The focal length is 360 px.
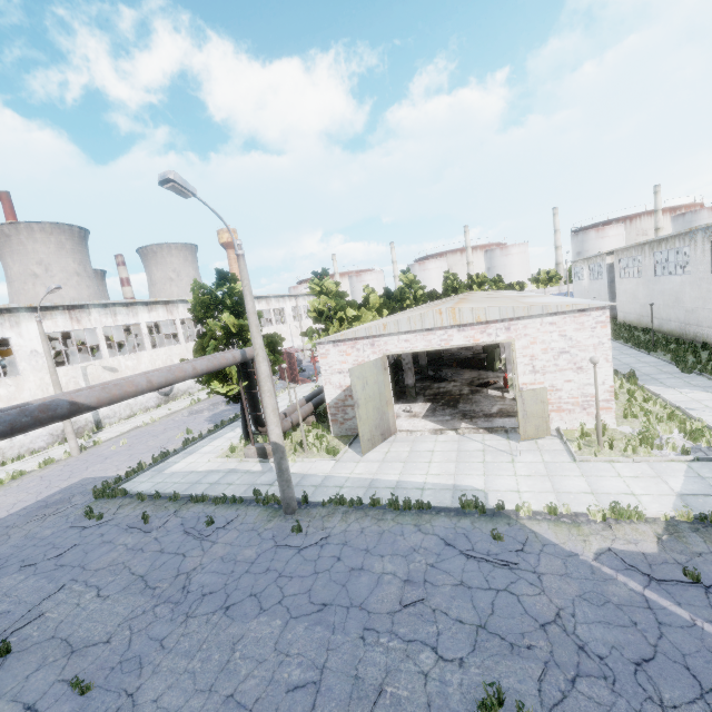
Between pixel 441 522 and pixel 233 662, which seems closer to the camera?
pixel 233 662

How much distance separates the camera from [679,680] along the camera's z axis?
554 centimetres

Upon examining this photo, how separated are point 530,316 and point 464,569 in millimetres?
10245

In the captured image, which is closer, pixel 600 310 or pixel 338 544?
pixel 338 544

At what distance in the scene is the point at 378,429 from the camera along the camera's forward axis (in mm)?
16250

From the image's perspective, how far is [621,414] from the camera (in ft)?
51.3

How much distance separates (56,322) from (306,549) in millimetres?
27307

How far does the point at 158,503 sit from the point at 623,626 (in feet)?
49.0

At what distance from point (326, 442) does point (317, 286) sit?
17.0 meters

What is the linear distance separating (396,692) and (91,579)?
9.30 m

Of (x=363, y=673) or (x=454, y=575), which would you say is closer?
(x=363, y=673)

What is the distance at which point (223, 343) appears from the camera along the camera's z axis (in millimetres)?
17891

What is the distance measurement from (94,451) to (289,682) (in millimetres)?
22489

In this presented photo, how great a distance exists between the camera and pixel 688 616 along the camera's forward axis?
21.3 feet

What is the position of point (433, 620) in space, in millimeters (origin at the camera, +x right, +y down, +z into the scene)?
(1569, 5361, 7223)

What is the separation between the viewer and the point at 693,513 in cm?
883

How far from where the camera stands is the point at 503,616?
705 cm

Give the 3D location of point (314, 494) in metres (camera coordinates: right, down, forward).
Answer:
(-1.52, 5.04, 12.95)

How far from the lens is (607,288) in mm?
42062

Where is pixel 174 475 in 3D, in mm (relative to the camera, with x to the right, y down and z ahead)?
(-8550, 5622, 16734)

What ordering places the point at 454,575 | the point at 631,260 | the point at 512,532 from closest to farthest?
1. the point at 454,575
2. the point at 512,532
3. the point at 631,260

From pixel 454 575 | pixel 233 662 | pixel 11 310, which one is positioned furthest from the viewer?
pixel 11 310

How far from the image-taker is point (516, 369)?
15211mm
